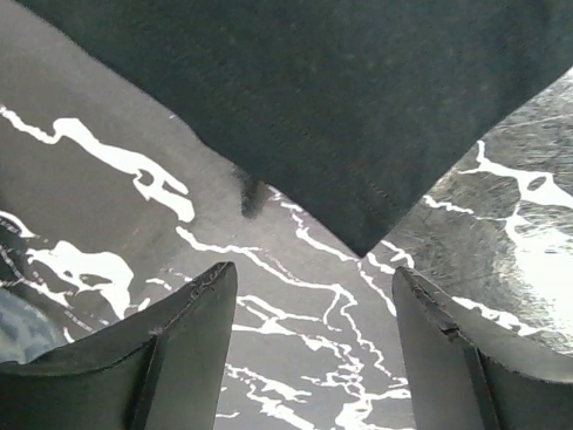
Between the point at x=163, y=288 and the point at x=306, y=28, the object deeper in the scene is the point at x=163, y=288.
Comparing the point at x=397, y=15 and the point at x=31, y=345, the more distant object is the point at x=31, y=345.
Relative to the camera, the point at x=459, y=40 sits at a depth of 0.12 m.
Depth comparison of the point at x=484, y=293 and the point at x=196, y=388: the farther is the point at x=484, y=293.
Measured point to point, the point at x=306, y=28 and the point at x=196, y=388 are 0.10 m apart.
